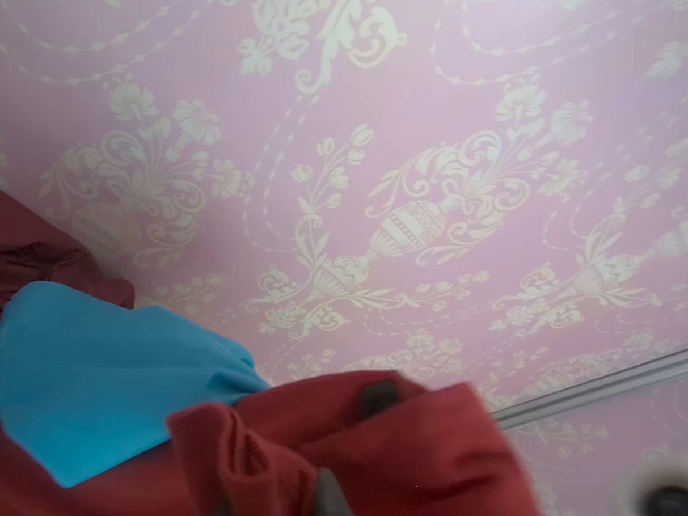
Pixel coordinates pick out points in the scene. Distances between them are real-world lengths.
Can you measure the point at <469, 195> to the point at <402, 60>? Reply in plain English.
The Euclidean distance from the point at <469, 195> to the point at <402, 60> measures 18.4 centimeters.
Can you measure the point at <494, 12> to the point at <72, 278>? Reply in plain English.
The Euclidean distance from the point at <494, 12> to the point at <72, 278> measures 52.1 centimeters.
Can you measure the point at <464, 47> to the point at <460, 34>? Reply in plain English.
The Euclidean distance from the point at <464, 47> to the point at <460, 34> measures 1.2 centimeters.
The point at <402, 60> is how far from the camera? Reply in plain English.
Looking through the camera, the point at <402, 60> is about 37.9 centimeters away.
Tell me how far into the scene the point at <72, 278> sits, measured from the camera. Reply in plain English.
The z-distance from the camera to the point at <72, 278> is 42.8 centimeters.
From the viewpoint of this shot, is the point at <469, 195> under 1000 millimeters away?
yep
